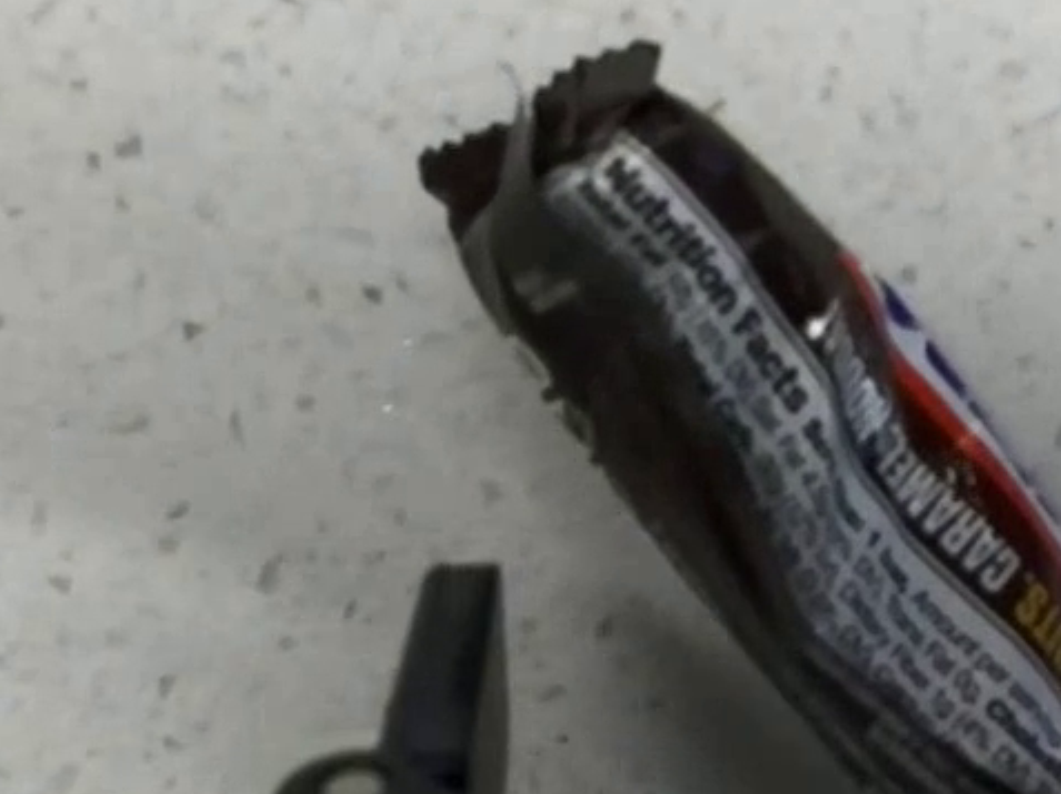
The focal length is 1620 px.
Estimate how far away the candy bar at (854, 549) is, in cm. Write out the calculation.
Actual size: about 3.7 cm
Endpoints: (736, 641), (1000, 438)
Size in the image = sqrt((1000 - 736)^2 + (641 - 438)^2) = 333 px
Distance = focal length * actual size / size in the image = 1620 * 3.7 / 333 = 18.0 cm
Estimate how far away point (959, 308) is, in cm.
18.5
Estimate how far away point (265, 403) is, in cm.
19.0
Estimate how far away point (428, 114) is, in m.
0.180
